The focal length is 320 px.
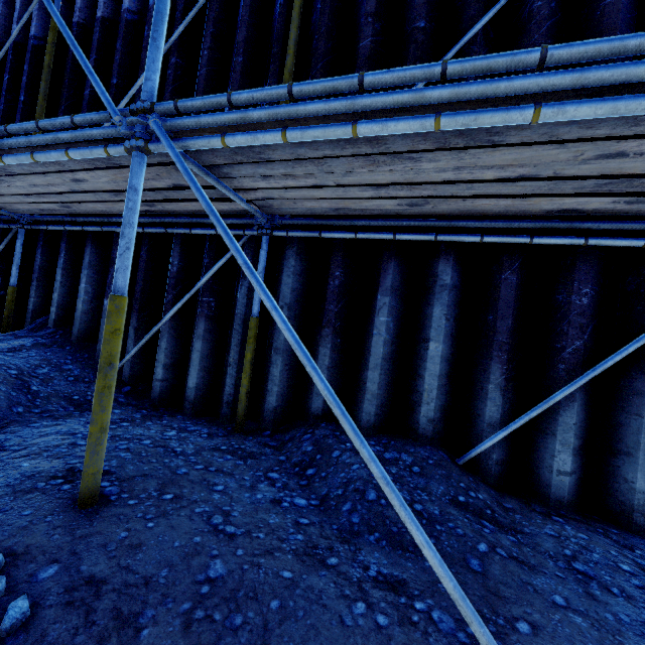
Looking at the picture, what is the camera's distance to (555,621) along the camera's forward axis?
1.40 m

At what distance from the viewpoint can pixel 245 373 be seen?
3223mm

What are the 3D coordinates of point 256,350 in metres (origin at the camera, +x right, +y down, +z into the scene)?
(-0.72, 0.30, 3.51)

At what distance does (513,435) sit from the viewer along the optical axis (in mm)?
2670

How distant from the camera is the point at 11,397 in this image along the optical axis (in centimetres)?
305

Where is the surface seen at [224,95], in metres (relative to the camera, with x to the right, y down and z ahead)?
(-0.51, -1.18, 1.68)

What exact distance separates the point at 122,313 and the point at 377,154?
1.75 meters

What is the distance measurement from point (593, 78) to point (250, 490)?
8.81 ft

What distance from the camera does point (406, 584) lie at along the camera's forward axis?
4.99 feet

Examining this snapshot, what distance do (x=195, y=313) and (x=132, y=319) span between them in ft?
2.73

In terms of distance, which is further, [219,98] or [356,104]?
[219,98]

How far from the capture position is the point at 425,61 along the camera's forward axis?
3.05 meters

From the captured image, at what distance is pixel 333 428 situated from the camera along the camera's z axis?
116 inches

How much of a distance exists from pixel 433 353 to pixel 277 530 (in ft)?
5.94

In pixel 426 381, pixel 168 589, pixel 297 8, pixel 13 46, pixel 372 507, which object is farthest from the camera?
pixel 13 46

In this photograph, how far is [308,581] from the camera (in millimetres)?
1469

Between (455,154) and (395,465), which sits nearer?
(455,154)

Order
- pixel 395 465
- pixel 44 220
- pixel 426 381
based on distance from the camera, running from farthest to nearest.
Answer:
1. pixel 44 220
2. pixel 426 381
3. pixel 395 465

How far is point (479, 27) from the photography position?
280 centimetres

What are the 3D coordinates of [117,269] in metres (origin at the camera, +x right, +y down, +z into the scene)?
(-1.17, -0.30, 1.84)

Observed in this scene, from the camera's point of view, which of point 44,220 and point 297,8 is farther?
point 44,220

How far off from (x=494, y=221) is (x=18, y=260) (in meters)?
6.08

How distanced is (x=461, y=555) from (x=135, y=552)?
1657 mm
